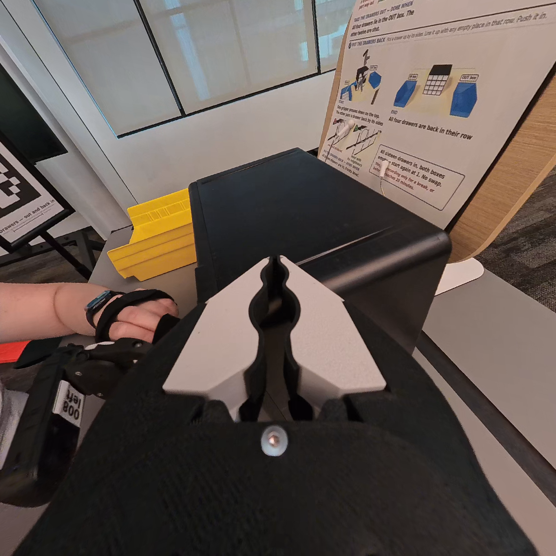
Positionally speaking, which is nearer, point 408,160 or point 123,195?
point 408,160

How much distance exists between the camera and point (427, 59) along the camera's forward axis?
0.226m

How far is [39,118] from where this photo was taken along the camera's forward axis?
3.520 ft

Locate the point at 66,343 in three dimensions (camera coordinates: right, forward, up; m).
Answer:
(-0.420, 0.464, -0.129)

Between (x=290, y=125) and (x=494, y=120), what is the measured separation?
3.030 meters

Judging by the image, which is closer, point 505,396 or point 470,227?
point 470,227

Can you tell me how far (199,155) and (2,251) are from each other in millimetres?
2288

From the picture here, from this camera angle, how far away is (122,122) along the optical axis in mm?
2310

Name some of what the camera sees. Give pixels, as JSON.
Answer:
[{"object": "yellow bin", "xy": [156, 234]}]

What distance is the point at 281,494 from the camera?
0.043 m

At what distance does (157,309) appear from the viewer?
0.273 m

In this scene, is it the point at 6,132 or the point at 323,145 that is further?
the point at 6,132

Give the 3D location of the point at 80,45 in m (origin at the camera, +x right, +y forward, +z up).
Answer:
(-1.645, 1.947, 1.937)

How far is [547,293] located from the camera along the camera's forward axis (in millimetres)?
1057

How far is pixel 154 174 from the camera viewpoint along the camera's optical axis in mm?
2606

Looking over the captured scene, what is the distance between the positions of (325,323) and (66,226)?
3.515 metres

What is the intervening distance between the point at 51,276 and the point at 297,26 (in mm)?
3358

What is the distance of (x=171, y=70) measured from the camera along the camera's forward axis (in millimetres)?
2204
